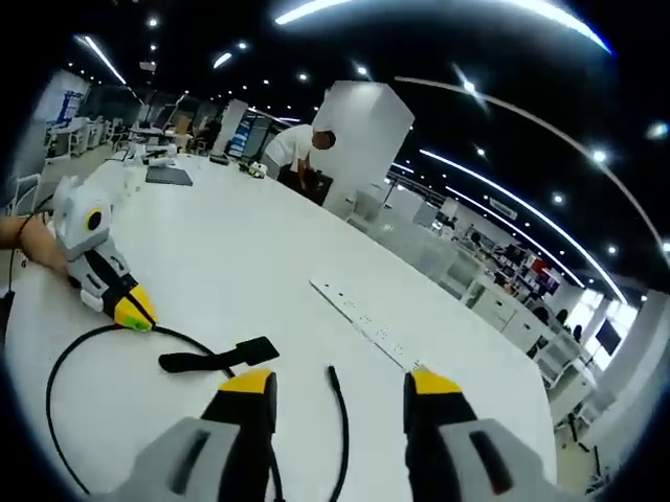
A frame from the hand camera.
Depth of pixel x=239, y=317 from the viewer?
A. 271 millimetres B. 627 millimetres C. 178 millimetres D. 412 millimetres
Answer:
A
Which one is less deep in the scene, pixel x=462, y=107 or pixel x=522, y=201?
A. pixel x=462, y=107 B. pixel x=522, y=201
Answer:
A
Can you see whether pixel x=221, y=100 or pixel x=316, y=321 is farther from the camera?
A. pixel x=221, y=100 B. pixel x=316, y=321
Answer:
A
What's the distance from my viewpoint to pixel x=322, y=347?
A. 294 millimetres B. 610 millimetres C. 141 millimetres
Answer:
A
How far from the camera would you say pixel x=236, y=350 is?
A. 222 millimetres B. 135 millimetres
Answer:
A
